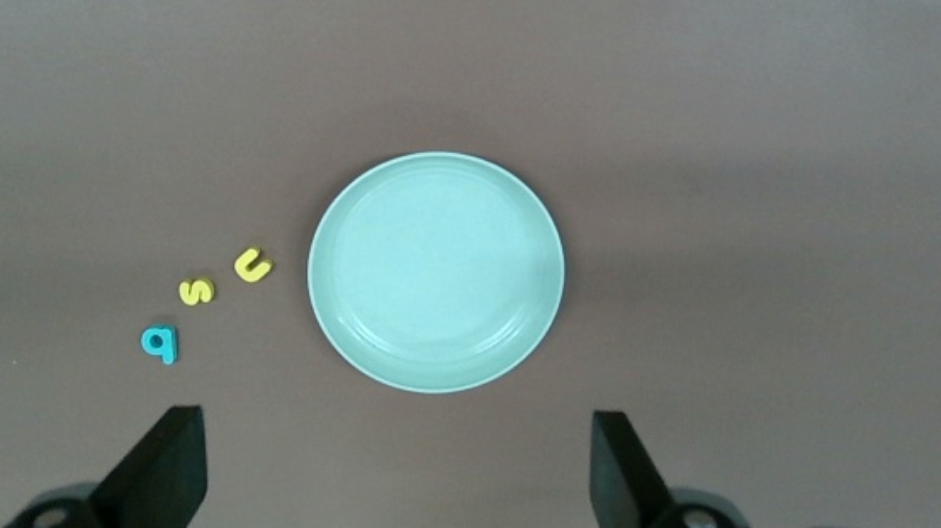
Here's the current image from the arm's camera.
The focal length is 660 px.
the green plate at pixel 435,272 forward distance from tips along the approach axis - 36.2 cm
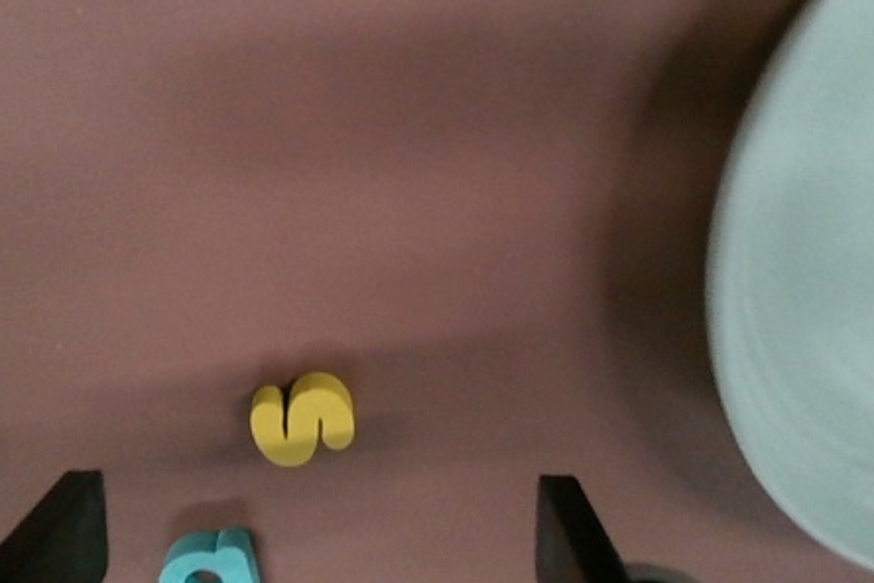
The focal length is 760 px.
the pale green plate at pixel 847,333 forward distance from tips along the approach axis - 3.2 cm
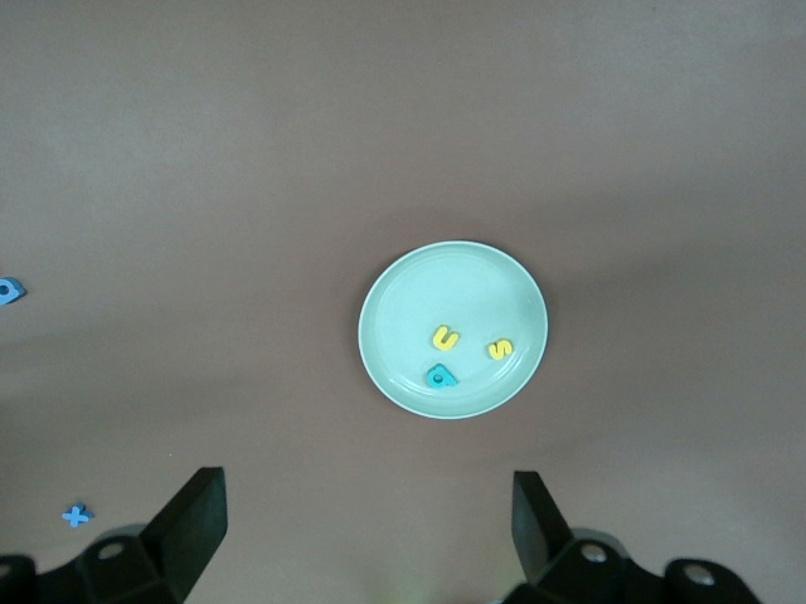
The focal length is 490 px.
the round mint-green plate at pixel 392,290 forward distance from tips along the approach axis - 35.5 cm
